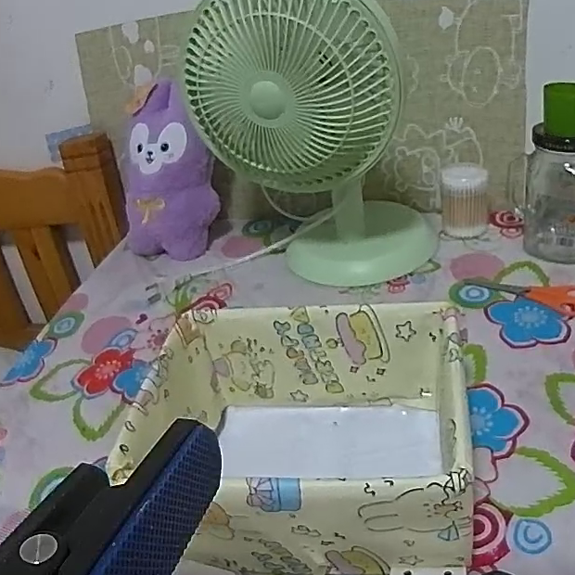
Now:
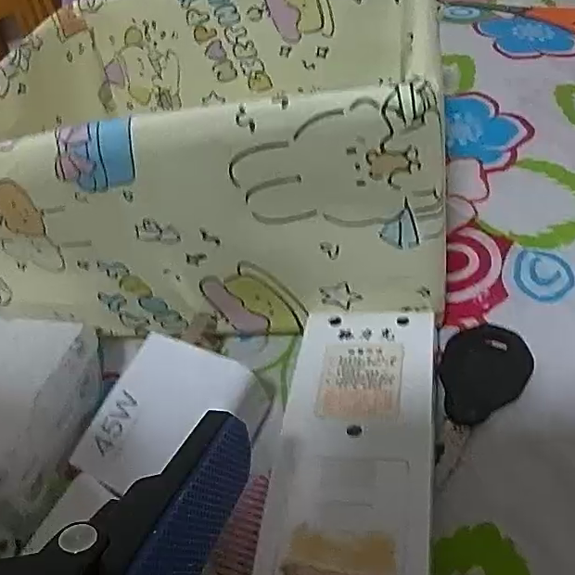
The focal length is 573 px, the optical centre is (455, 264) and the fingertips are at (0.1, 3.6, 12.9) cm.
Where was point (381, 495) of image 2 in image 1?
out of view
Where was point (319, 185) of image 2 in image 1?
[406, 517]
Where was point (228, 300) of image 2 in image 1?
[341, 560]
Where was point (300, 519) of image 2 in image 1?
out of view
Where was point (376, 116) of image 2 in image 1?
[440, 490]
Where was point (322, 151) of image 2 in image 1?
[409, 504]
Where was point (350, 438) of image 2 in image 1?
out of view
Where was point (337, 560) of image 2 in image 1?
out of view
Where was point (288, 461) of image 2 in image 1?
out of view
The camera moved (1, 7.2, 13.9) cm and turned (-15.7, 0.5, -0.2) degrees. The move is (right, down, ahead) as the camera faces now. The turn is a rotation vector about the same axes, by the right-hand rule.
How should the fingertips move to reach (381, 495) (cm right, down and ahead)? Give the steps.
In image 1: out of view, so can't triangulate
Depth ≈ 13.7 cm
Right of the camera ≈ -1.9 cm
Down from the camera ≈ 5.9 cm
From the fingertips = (right, down, depth) - fingertips = (-1.9, 5.9, 13.7) - (0.1, 3.6, 12.9) = (-2.0, 2.3, 0.8) cm
Between the fingers? no
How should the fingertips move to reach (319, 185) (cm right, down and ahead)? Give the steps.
In image 1: (406, 517)
Lens distortion: too large to triangulate
Depth ≈ 15.5 cm
Right of the camera = (x - centre x) * depth / focal length = (319 - 455) * 15.5 / 573 = -3.7 cm
Down from the camera = (y - centre y) * depth / focal length = (185 - 264) * 15.5 / 573 = -2.1 cm
From the fingertips = (right, down, depth) - fingertips = (-3.7, -2.1, 15.5) - (0.1, 3.6, 12.9) = (-3.8, -5.7, 2.6) cm
Between the fingers? no
